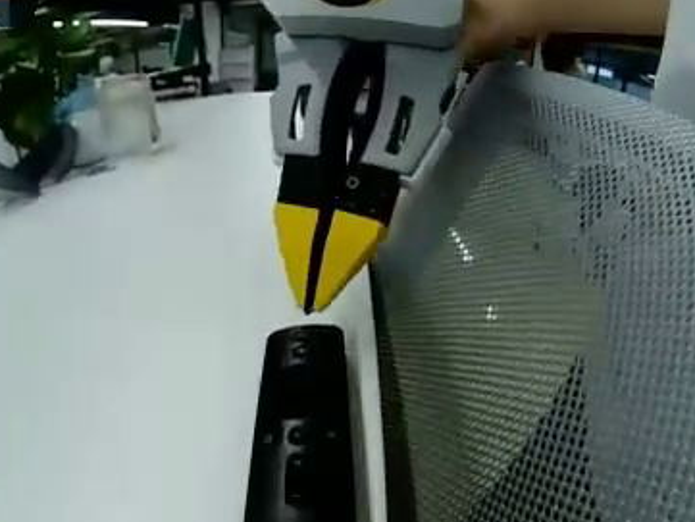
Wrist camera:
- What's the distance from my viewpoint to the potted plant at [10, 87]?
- about 42 centimetres
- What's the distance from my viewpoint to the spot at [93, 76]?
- about 51 centimetres
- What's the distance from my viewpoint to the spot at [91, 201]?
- about 41 centimetres
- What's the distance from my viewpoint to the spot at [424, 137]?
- about 16 centimetres
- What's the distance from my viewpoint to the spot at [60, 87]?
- about 48 centimetres
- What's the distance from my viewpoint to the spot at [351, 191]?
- about 17 centimetres
